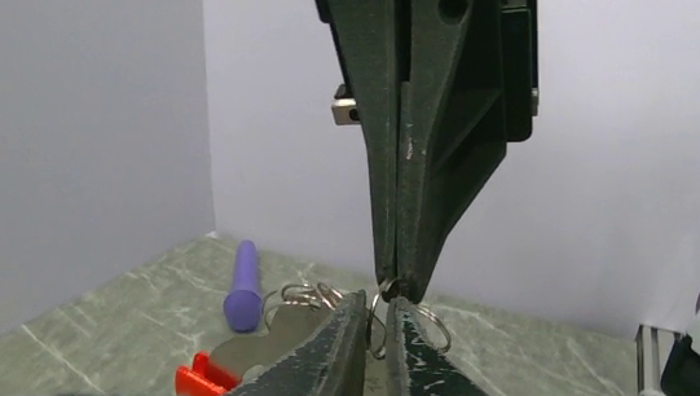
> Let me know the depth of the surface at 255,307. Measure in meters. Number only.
0.698
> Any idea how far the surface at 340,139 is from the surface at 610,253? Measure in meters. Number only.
0.417
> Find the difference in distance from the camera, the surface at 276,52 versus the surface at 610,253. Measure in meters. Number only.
0.138
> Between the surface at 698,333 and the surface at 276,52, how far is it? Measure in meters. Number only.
0.668
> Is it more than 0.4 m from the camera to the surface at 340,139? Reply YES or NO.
YES
